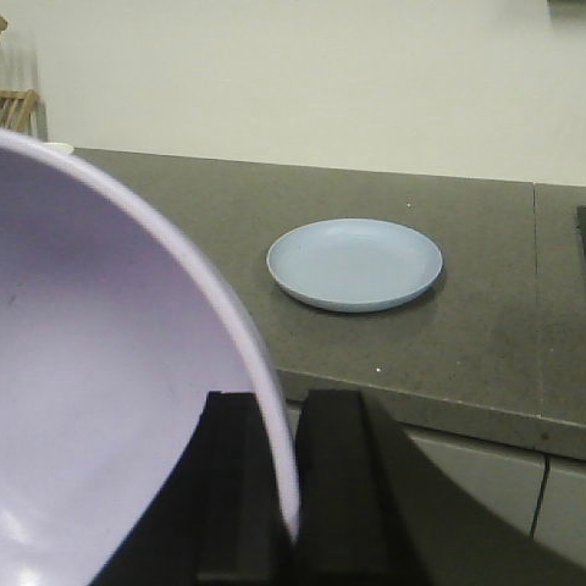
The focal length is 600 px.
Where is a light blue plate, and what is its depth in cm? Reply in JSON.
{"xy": [353, 265], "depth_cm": 78.9}
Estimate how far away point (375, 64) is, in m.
1.023
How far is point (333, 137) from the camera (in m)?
1.107
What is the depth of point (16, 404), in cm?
15.5
